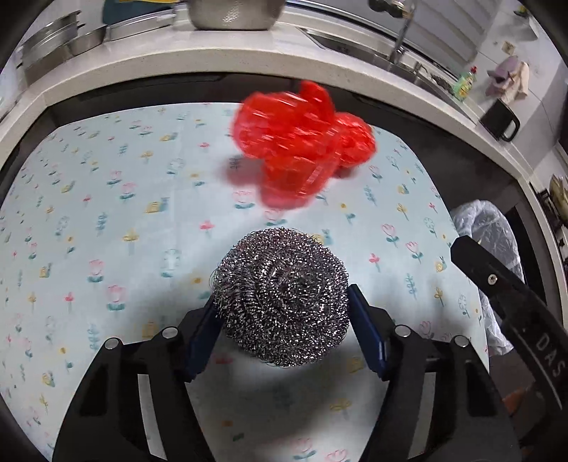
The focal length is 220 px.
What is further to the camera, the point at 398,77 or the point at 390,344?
the point at 398,77

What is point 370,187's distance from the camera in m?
0.216

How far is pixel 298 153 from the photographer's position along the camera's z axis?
0.139m

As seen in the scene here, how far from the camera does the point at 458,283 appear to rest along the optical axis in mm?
176

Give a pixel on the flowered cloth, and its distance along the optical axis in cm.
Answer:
[107,220], 14.2 cm

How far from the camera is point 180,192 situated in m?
0.169

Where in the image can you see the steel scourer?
(282, 295)

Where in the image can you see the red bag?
(302,146)

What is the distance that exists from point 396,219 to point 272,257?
15.5 cm

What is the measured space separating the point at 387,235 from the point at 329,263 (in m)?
0.105

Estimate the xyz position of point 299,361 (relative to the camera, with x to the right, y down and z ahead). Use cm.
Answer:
(0.7, 5.8, 8.5)

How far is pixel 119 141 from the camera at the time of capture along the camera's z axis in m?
0.190

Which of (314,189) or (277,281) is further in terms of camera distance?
(314,189)

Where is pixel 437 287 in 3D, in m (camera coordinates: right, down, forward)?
(0.148, 0.055, 0.169)

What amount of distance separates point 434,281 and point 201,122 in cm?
30.7

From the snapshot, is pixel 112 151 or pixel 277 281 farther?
pixel 112 151

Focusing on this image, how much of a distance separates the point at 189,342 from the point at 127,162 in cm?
20.1

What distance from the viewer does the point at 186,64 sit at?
23.0 cm

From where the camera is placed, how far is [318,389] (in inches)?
4.46

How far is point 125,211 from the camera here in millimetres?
150
